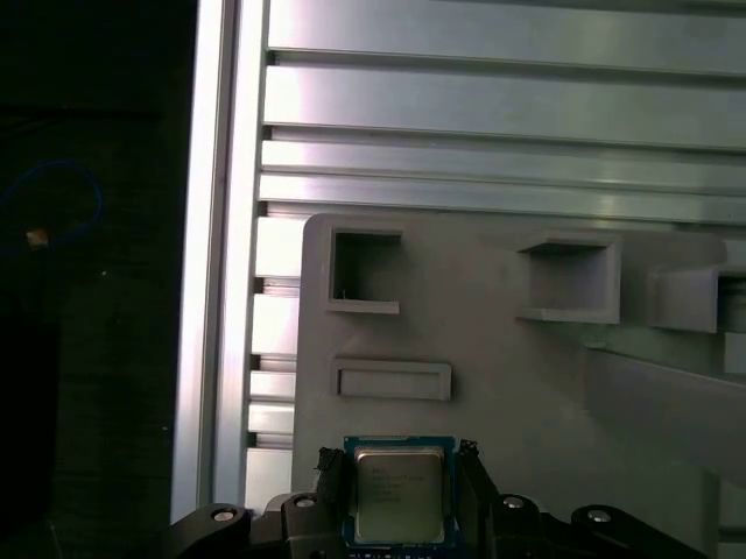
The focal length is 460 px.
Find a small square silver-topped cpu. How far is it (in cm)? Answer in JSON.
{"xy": [400, 478], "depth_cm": 14.5}
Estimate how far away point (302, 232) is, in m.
0.240
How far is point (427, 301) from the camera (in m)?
0.233
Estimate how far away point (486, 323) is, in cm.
23.3
